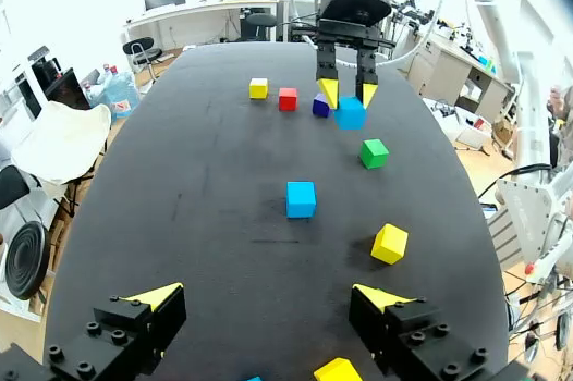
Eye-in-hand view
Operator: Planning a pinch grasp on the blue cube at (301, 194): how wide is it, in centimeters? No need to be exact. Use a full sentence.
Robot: The blue cube at (301, 194) is roughly 3 centimeters across.
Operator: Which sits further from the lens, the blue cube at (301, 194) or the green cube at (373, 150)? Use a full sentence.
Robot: Comparing the blue cube at (301, 194) and the green cube at (373, 150), the more distant object is the green cube.
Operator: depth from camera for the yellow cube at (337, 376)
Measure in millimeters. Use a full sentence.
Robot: The camera is separated from the yellow cube at (337, 376) by 150 millimeters.
